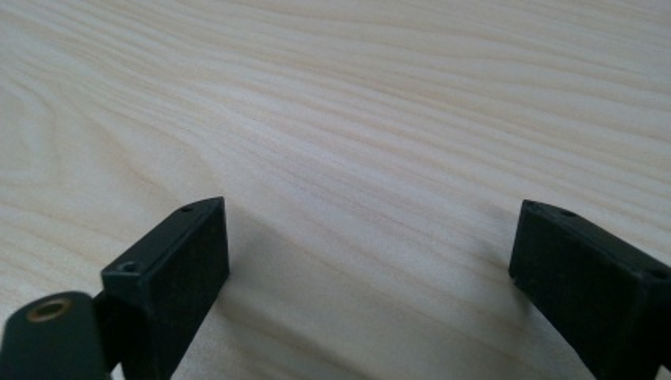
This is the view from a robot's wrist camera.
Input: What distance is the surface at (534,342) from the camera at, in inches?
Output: 3.6
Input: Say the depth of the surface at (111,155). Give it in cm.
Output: 11.9
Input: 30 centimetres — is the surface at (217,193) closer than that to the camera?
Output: Yes.
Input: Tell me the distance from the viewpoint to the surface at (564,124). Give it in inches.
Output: 5.0
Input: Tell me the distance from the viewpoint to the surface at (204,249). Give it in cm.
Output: 7.5
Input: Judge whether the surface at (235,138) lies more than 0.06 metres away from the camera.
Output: Yes.
